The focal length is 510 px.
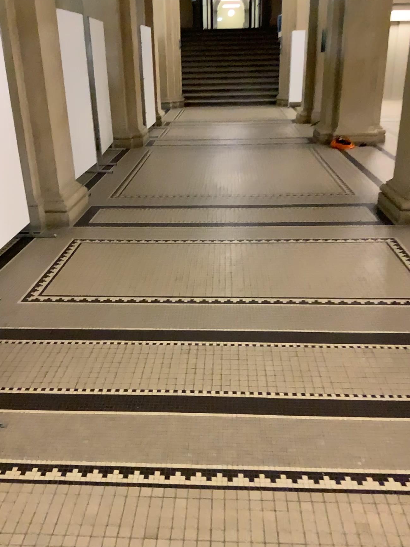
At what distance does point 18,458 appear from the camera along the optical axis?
2047 millimetres

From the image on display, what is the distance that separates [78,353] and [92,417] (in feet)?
1.89

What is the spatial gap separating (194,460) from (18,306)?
1.80 m

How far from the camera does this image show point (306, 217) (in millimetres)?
4910

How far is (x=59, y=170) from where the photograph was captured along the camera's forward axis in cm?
471

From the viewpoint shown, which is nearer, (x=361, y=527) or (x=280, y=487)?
(x=361, y=527)

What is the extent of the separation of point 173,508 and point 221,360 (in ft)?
3.18

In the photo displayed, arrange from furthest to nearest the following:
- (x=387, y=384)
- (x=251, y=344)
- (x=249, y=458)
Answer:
1. (x=251, y=344)
2. (x=387, y=384)
3. (x=249, y=458)

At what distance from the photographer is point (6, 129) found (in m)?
3.80

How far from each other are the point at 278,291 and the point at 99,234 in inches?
76.0

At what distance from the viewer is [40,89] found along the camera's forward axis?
4.41 meters

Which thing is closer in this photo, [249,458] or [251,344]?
[249,458]

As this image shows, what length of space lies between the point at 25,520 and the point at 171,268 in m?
2.32

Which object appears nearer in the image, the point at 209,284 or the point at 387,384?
the point at 387,384

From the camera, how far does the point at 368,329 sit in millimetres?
2945

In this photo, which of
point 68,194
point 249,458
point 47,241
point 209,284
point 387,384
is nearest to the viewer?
point 249,458

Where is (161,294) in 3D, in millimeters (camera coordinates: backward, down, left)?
(-3462, 140, 297)

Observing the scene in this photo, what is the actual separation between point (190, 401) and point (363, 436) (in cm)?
77

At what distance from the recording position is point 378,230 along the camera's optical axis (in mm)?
4553

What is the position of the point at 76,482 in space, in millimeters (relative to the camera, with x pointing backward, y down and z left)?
(-1932, 788, 488)

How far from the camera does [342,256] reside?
13.2 feet

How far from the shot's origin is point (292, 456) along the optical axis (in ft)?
6.71

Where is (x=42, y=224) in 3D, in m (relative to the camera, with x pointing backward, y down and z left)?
(-4.65, -0.45, 1.50)
